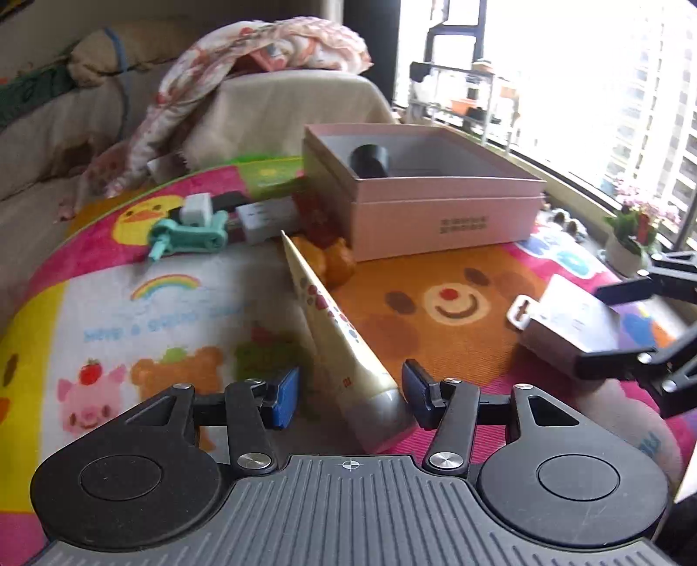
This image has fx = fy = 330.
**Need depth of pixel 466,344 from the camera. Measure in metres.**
About 0.196 metres from the camera.

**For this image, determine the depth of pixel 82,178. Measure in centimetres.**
I'd say 50.1 centimetres.

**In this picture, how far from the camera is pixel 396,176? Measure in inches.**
It's roughly 16.3 inches from the lens.

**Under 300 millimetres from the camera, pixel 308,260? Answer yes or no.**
yes

